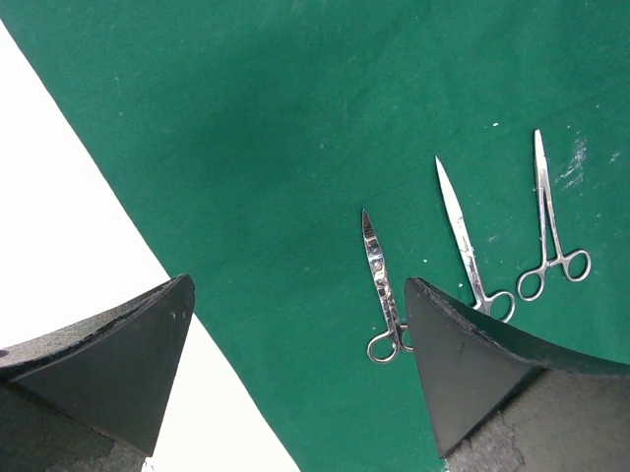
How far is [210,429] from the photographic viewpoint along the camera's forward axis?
31.0 centimetres

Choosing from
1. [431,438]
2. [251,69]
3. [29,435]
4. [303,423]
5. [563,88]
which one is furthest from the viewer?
[431,438]

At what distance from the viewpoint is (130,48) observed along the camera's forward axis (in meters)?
0.212

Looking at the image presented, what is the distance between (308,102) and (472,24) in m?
0.113

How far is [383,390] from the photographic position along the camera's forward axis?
327 millimetres

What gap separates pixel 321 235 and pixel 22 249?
0.191 m

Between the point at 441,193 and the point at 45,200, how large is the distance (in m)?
0.256

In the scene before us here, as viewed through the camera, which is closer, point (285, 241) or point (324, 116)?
point (324, 116)

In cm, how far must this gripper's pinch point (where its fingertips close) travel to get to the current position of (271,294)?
13.2

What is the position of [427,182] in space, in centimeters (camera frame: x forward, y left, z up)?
(26.8, -8.0, 4.0)

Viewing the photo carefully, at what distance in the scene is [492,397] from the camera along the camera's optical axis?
0.077 meters

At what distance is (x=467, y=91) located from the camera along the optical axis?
0.251 m

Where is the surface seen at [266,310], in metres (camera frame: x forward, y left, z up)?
(0.281, 0.034, -0.051)

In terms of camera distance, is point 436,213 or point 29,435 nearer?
point 29,435

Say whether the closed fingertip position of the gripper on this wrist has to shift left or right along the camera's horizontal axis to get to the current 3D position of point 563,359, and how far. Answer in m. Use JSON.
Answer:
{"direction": "right", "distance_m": 0.051}

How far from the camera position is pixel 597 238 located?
31.1 cm

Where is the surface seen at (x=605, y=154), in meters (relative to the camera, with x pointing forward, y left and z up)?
(0.285, -0.219, 0.064)

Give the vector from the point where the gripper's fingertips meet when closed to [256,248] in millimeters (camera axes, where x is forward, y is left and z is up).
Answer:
(114, 33, 12)

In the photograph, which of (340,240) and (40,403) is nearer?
(40,403)

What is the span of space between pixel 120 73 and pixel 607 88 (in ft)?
1.046

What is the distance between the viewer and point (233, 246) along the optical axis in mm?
261

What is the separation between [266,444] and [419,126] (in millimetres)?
281

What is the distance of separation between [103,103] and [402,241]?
0.209 metres

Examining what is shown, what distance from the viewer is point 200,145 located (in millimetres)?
235

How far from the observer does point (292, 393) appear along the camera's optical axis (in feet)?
1.021

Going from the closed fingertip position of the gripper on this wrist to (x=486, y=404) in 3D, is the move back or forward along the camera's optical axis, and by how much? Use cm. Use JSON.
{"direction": "back", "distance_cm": 7.0}

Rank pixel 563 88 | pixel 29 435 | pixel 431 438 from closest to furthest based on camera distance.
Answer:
pixel 29 435, pixel 563 88, pixel 431 438
